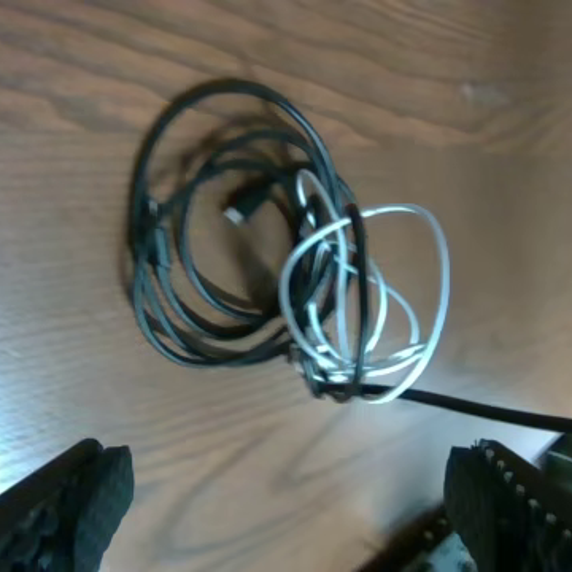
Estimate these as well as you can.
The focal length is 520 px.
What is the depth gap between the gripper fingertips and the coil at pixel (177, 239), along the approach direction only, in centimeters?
Around 16.5 centimeters to go.

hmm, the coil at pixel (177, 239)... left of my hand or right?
Left for the coil at pixel (177, 239).

